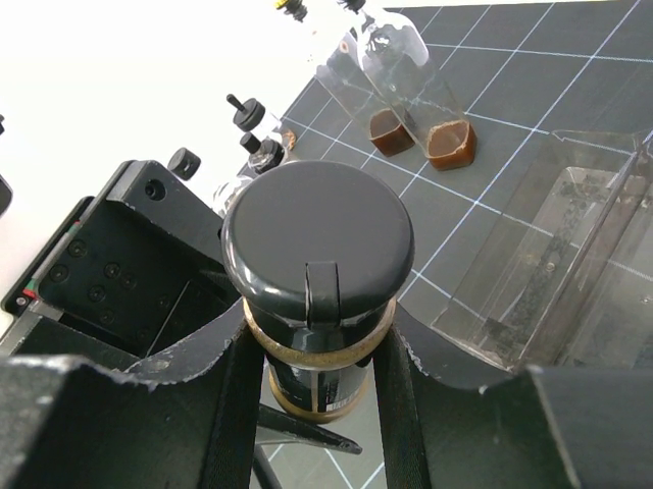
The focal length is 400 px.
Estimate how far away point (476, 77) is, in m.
0.559
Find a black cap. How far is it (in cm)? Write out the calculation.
Pixel: (250, 112)
Edges: (229, 95), (258, 124)
Size in pixels = √((258 − 229)² + (124 − 95)²) = 41 px
Real size ≈ 6.9 cm
Distance = focal length × real size / size in pixels = 400 × 6.9 / 41 = 67.3 cm
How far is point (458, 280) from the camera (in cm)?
43.5
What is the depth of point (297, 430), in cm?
14.4
